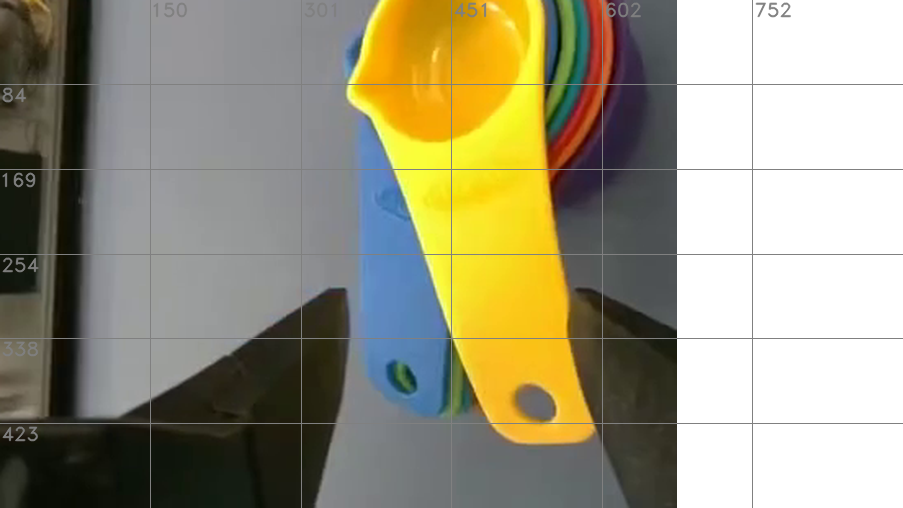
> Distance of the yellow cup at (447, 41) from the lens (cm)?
14 centimeters.
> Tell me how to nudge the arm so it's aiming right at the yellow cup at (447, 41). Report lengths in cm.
0 centimeters to the left; 5 centimeters up.
